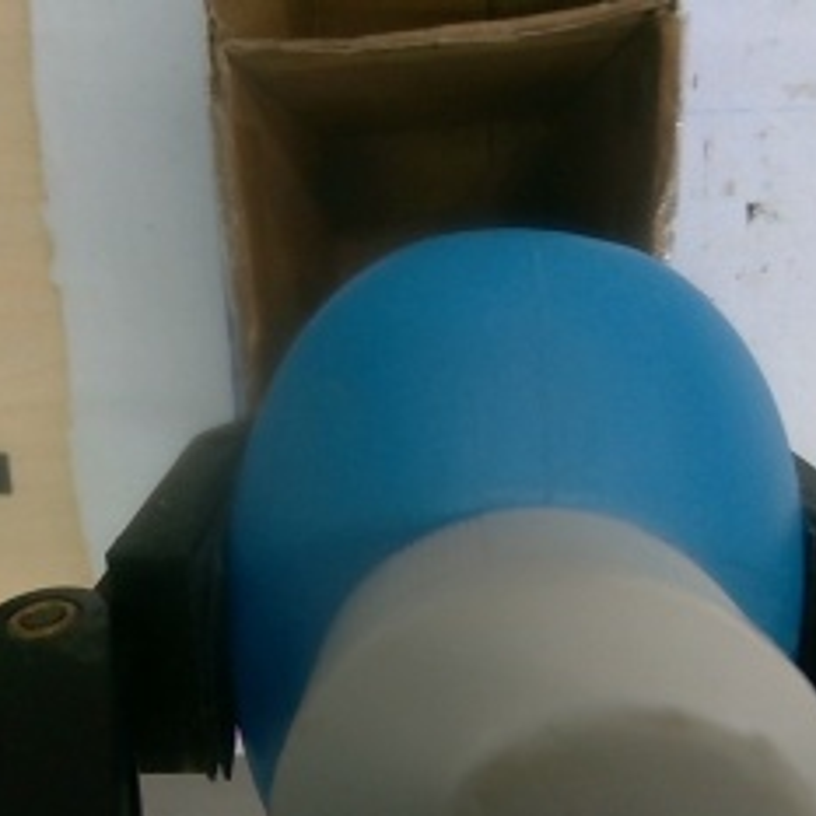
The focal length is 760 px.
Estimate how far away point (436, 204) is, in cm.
32.4
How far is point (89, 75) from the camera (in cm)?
32.9
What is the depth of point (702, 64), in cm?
30.7
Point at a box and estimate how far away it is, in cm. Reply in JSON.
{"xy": [429, 162], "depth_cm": 31.9}
